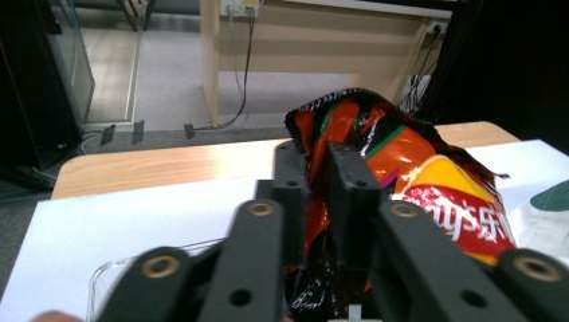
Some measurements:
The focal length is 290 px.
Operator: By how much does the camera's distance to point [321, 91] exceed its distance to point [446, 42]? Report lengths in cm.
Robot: About 86 centimeters.
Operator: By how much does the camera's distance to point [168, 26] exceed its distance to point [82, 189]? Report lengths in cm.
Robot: About 261 centimeters.
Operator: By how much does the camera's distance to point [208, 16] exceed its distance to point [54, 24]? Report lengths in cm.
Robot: About 39 centimeters.
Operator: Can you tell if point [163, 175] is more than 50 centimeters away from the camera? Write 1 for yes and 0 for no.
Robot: 0
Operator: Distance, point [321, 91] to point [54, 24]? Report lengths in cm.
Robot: They're about 164 centimeters apart.
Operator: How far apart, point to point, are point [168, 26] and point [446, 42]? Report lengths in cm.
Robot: Somewhere around 262 centimeters.
